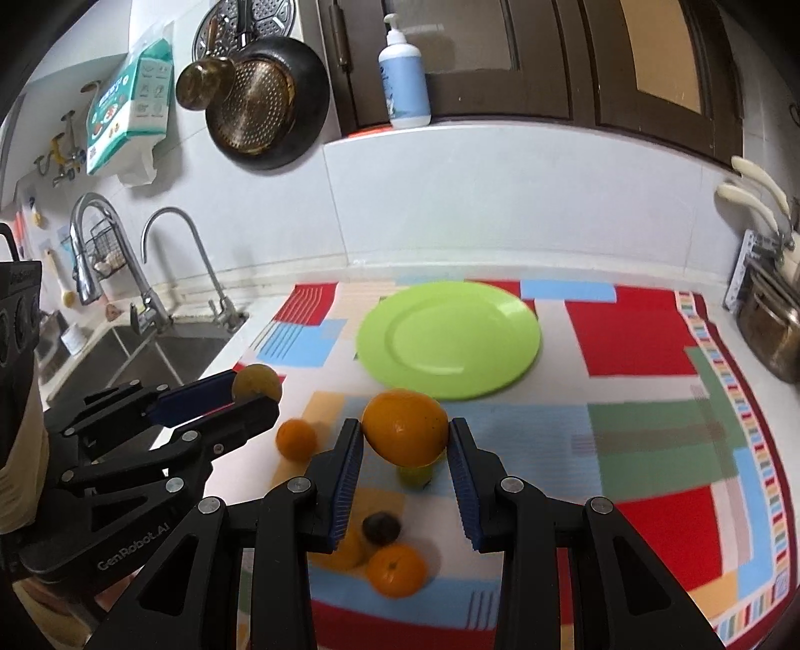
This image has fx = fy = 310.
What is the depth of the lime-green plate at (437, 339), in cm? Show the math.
Real span ≈ 21.4 cm
Edges: (357, 340), (540, 340)
Span in the image = 540 − 357 = 183 px
Depth = focal length × real span / span in the image = 310 × 21.4 / 183 = 36.3 cm
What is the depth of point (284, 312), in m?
0.465
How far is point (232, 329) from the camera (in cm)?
50.1
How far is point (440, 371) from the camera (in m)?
0.329
